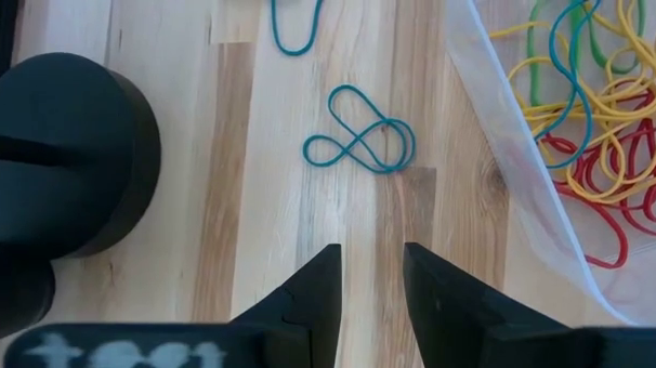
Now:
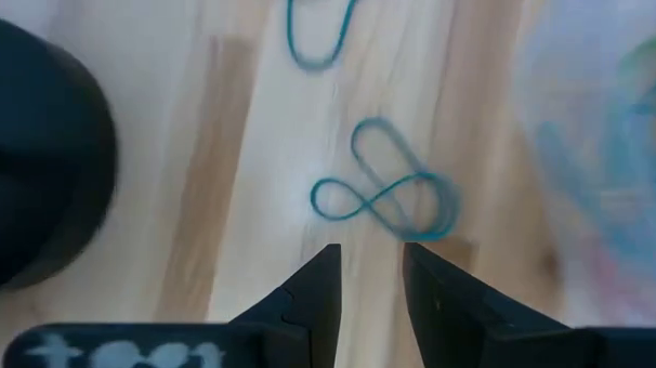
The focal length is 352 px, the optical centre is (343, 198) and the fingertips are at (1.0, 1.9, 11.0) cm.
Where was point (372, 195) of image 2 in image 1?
[348, 143]
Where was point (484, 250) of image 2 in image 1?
[440, 173]
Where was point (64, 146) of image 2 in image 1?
[120, 140]
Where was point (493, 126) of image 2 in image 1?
[436, 76]
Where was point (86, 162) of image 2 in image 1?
[136, 152]
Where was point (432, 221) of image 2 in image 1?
[397, 156]
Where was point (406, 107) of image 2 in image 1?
[368, 74]
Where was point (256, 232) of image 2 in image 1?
[265, 186]
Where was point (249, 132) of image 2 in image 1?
[253, 111]
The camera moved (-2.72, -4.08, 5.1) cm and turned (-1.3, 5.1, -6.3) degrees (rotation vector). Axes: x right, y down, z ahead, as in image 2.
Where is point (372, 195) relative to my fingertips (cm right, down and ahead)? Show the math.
In image 1: (348, 143)
Lens distortion: small
Without the rotation = (348, 143) rotated by (1.3, -5.1, 6.3) degrees = (323, 134)
Shift in y = 134 - 195 = -61 px
Pixels from centre = 134 - 198 = -64 px
Depth = (focal length × move down - pixels from centre × move ahead) / shift = (352 × (-4.08) - (-64) × 5.1) / (-61) = (-1436.16 - (-326.4)) / (-61) = -1109.76 / (-61) = 18.2 cm
Right of the camera = (x - centre x) × depth / focal length = (372 - 343) × 18.2 / 352 = 1.5 cm
Down from the camera = (y - centre y) × depth / focal length = (195 - 198) × 18.2 / 352 = -0.2 cm
From the fingertips = (right, down, depth) - fingertips = (1.5, -0.2, 18.2) - (1.0, 1.9, 11.0) = (0.5, -2.1, 7.2) cm
Between the fingers? no
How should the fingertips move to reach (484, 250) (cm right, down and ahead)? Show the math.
In image 1: (440, 173)
Lens distortion: small
Without the rotation = (440, 173) rotated by (1.3, -5.1, 6.3) degrees = (410, 174)
Shift in y = 174 - 250 = -76 px
Pixels from centre = 174 - 198 = -24 px
Depth = (focal length × move down - pixels from centre × move ahead) / shift = (352 × (-4.08) - (-24) × 5.1) / (-76) = (-1436.16 - (-122.4)) / (-76) = -1313.76 / (-76) = 17.3 cm
Right of the camera = (x - centre x) × depth / focal length = (484 - 343) × 17.3 / 352 = 6.9 cm
Down from the camera = (y - centre y) × depth / focal length = (250 - 198) × 17.3 / 352 = 2.6 cm
From the fingertips = (right, down, depth) - fingertips = (6.9, 2.6, 17.3) - (1.0, 1.9, 11.0) = (5.9, 0.7, 6.3) cm
Between the fingers? no
